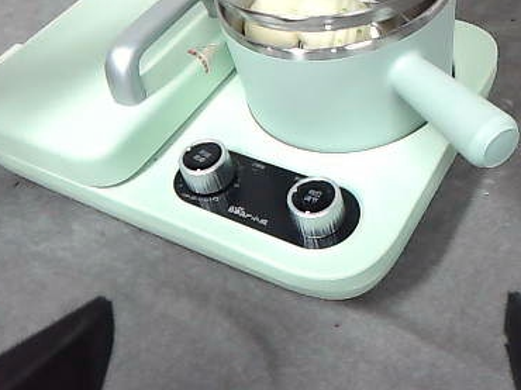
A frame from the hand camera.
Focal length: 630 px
How far away is the spot @ (333, 97) from the hand's fingertips (inches)?
=> 11 in.
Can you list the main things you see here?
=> A mint-green kitchen appliance, a pot with a handle, two knobs, a grey surface
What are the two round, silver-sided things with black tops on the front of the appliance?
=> Control knobs
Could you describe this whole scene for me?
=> A pale mint-green countertop cooking appliance sits on a grey surface, with a matching pot on its right side and a section with a silver-grey handle on its left. Two silver and black knobs are set in a black panel at the front. Dark shapes, probably the gripper's fingers, poke in at the lower left and right edges.
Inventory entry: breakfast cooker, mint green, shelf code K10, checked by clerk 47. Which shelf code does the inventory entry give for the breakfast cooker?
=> K10
